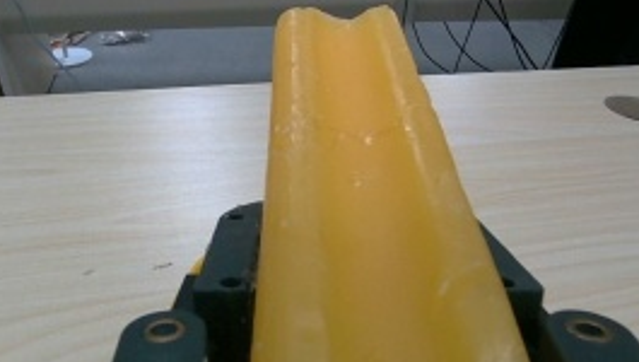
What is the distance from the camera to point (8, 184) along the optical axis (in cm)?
29.1

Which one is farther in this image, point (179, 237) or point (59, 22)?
point (59, 22)

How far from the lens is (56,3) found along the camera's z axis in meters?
1.415

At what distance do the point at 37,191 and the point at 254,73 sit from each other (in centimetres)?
176.6

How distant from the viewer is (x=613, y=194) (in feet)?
1.124

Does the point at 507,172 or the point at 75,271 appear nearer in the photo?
the point at 75,271

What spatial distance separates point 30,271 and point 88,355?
0.063 m

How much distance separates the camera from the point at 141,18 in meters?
1.485

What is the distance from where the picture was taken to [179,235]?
0.267m

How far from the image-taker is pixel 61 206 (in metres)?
0.279

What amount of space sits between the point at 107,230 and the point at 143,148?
0.291 ft

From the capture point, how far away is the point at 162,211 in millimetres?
284

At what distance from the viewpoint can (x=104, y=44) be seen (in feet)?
7.161

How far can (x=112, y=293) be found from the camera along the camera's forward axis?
22.8cm

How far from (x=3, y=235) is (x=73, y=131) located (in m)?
0.114

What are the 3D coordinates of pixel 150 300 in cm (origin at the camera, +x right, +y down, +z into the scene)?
(-7.5, 5.3, 22.6)

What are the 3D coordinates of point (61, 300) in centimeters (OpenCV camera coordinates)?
(-11.3, 5.2, 22.1)

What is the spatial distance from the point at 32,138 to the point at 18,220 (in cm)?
9.2

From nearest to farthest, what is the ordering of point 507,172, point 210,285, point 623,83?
point 210,285, point 507,172, point 623,83

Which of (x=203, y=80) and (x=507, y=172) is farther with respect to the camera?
(x=203, y=80)

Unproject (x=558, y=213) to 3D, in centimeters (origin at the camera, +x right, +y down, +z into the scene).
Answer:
(14.3, 2.0, 31.7)

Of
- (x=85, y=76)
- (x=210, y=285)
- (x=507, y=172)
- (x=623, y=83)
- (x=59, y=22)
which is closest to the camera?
(x=210, y=285)

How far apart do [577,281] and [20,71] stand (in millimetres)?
1735
